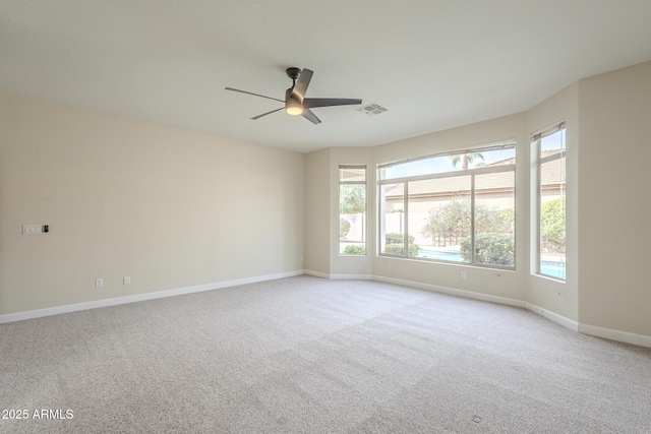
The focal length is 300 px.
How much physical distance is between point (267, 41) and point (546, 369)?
13.2 feet

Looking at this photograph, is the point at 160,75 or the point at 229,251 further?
the point at 229,251

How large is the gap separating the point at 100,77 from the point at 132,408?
140 inches

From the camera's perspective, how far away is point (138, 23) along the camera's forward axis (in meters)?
2.57

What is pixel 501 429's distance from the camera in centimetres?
193

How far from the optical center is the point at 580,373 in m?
2.66

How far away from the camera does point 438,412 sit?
2105 millimetres

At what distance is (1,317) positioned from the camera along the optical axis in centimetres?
386

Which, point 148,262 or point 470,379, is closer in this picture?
point 470,379

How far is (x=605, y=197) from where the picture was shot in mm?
3473

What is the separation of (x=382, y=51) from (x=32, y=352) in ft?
15.3

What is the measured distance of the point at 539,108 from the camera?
436 cm

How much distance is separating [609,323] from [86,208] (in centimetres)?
714

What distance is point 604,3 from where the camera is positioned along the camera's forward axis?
234cm

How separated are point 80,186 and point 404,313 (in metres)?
5.16

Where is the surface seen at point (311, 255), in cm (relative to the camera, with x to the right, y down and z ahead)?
(-34, 95, 725)

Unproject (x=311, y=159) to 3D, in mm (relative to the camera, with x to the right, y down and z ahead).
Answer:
(-338, -1428, 7305)

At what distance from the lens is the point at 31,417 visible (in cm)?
203

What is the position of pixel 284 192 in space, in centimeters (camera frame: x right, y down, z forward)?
(-99, -58, 709)

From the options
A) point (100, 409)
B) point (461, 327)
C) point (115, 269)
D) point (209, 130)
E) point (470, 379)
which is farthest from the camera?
point (209, 130)

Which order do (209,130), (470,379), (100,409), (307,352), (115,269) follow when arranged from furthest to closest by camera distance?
(209,130)
(115,269)
(307,352)
(470,379)
(100,409)

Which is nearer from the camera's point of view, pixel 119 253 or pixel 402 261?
pixel 119 253

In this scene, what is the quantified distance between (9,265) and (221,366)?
3504mm
